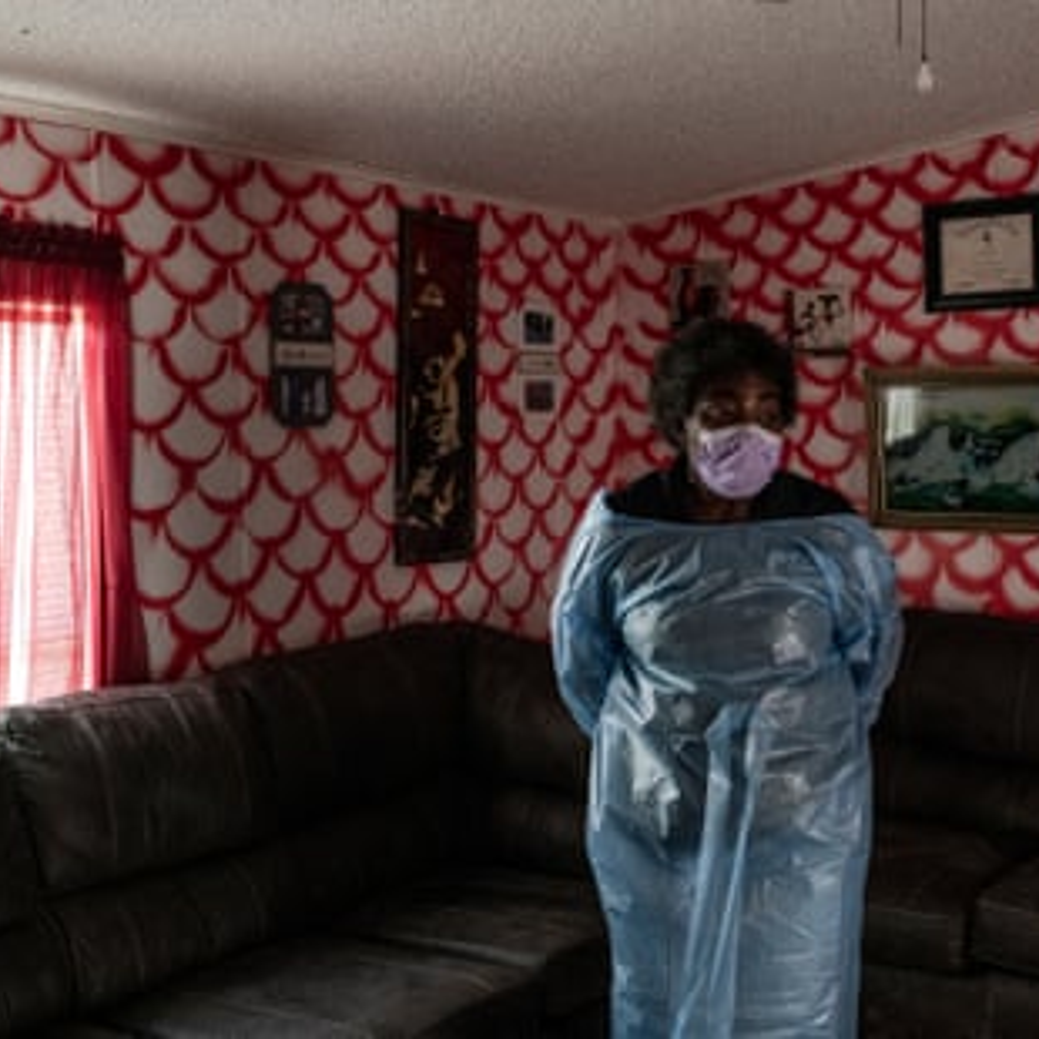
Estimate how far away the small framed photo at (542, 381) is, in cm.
437.5
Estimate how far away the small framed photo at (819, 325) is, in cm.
426.2
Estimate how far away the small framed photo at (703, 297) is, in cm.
446.5
